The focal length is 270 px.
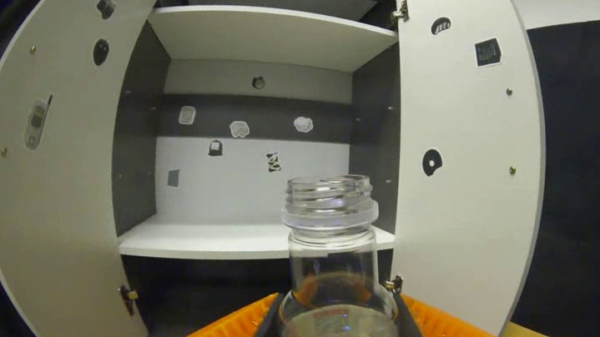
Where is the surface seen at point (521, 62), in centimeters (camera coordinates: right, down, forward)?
(22.4, -13.4, 18.5)

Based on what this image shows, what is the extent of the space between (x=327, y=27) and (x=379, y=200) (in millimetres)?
398

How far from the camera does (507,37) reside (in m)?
0.196

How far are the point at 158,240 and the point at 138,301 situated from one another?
0.130m

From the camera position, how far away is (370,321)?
0.094 meters

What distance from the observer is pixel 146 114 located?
0.480 meters

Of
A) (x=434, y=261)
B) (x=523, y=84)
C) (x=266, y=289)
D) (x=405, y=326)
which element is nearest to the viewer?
(x=405, y=326)

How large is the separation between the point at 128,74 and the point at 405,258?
0.568 meters

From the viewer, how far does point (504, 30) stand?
0.650ft

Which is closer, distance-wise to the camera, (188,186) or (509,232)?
(509,232)

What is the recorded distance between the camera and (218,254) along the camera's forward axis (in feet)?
1.152

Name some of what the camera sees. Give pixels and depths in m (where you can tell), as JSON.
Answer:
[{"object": "cabinet", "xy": [261, 128], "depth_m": 0.628}, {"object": "clear glass bottle", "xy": [337, 295]}]

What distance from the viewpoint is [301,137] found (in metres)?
0.650

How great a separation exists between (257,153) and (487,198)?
503mm

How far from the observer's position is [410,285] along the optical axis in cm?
34.8

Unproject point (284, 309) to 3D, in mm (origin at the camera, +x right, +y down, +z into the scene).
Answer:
(-10, 76, 112)

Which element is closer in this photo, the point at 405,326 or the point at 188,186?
the point at 405,326

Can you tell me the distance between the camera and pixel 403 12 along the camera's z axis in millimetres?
401
